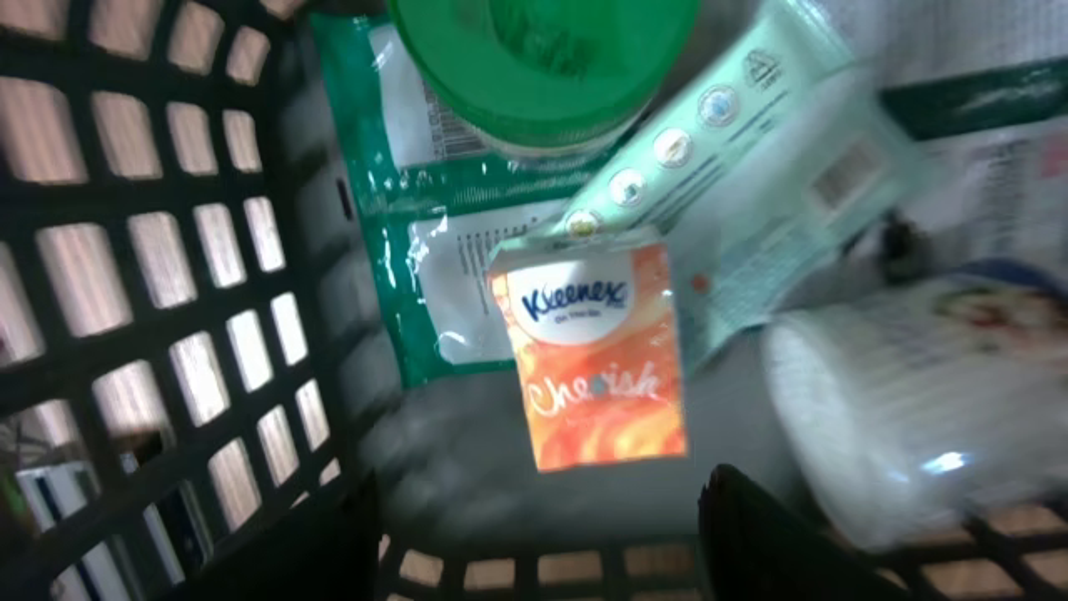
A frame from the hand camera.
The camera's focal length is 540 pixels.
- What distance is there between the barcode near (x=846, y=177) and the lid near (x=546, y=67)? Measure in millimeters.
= 122
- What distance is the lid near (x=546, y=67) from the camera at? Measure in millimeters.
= 109
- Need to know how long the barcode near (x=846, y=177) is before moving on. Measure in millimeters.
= 24
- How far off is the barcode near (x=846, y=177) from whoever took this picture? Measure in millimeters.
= 178
